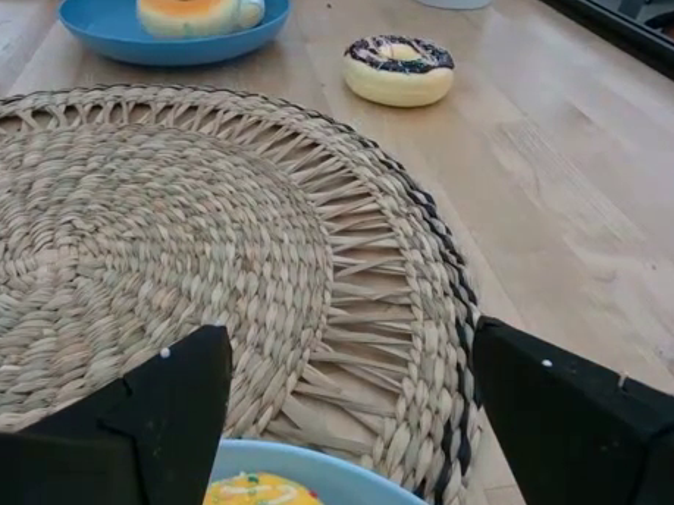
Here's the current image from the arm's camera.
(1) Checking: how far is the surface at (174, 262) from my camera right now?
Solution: 21.1 cm
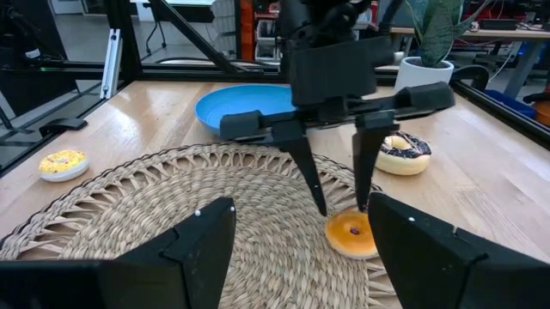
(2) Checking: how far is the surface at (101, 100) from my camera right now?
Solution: 51.9 cm
